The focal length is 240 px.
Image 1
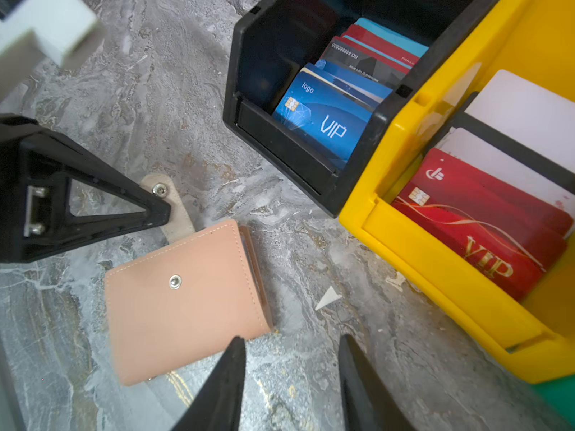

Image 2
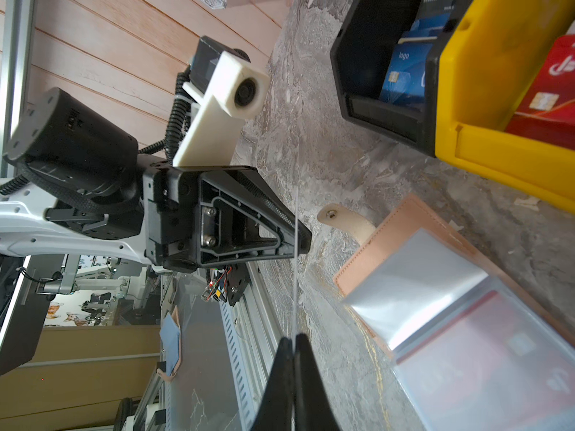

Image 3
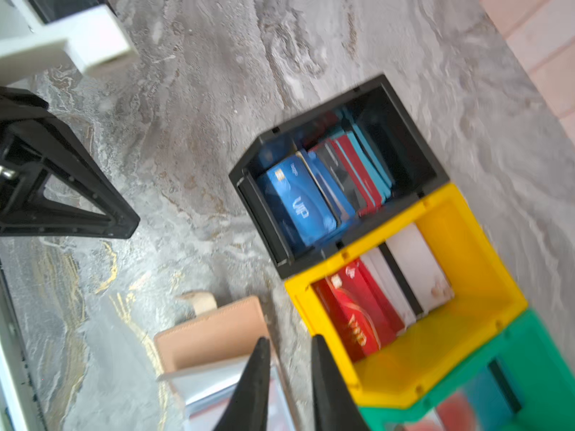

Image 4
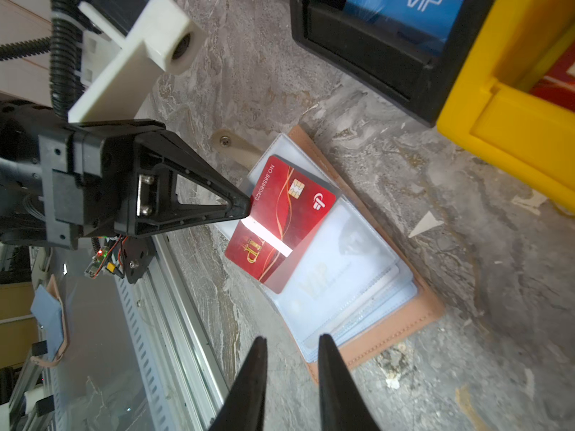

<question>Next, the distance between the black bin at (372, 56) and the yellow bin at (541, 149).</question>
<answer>~8.9 cm</answer>
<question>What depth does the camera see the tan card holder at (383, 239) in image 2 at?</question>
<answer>~20.5 cm</answer>
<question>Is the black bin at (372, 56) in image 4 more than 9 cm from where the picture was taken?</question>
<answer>yes</answer>
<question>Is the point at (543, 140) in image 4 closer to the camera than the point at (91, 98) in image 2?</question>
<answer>yes</answer>
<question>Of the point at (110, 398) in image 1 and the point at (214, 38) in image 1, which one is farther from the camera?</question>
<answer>the point at (214, 38) in image 1</answer>
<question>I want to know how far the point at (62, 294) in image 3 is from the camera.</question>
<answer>~26.0 cm</answer>
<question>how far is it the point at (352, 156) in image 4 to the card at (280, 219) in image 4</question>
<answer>~6.8 cm</answer>
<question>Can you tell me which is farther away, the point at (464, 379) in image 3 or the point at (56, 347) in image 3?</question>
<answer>the point at (56, 347) in image 3</answer>
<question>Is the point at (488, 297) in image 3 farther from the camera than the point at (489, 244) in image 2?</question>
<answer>yes</answer>
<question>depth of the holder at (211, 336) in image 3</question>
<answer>~24.2 cm</answer>
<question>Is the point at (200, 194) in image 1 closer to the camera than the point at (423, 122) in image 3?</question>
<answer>yes</answer>
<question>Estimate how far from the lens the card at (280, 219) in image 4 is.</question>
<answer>~16.7 cm</answer>
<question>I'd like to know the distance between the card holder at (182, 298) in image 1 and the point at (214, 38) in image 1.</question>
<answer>~27.0 cm</answer>
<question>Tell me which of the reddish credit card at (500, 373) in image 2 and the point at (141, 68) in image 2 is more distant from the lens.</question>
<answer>the point at (141, 68) in image 2</answer>
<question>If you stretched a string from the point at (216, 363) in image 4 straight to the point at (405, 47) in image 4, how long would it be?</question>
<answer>~28.3 cm</answer>
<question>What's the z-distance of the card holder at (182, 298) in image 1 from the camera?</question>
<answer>~17.1 cm</answer>
